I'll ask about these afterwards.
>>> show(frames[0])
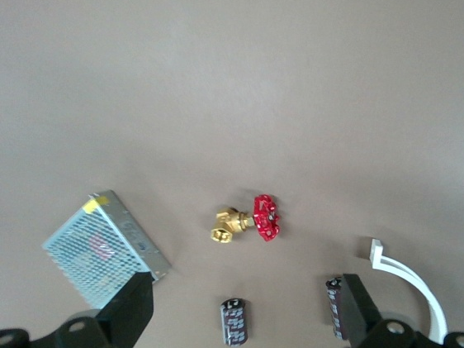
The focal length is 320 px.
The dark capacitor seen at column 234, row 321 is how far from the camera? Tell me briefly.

It's roughly 37.7 centimeters from the lens.

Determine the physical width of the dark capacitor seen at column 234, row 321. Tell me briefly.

Best guess: 2.9 centimeters.

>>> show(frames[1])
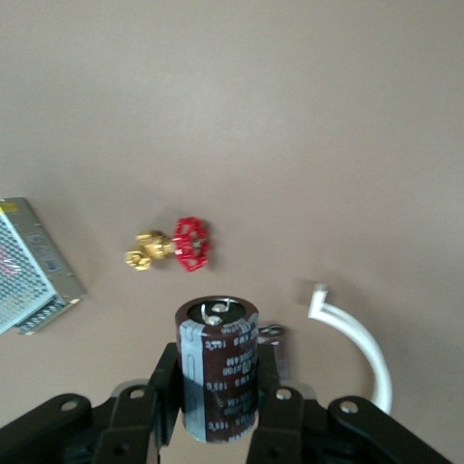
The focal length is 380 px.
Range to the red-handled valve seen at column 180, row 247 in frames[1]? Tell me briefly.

I'd say 32.9 centimeters.

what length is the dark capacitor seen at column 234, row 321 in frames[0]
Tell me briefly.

Maybe 5.4 centimeters.

